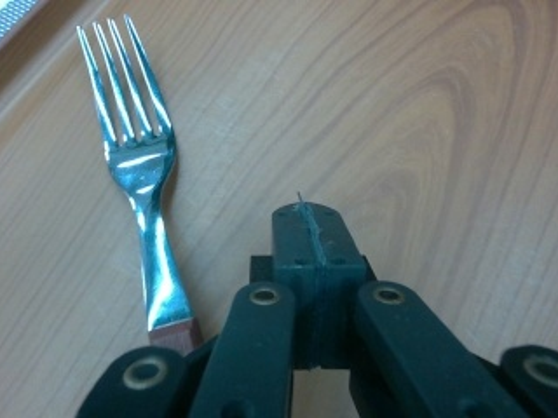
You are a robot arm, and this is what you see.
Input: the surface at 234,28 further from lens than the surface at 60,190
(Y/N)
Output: Y
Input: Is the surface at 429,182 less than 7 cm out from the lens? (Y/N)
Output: N
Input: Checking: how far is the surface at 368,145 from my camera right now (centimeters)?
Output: About 13.7 cm
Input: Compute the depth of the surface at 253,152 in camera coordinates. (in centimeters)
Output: About 13.4 cm
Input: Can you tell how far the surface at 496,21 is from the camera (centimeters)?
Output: About 15.5 cm
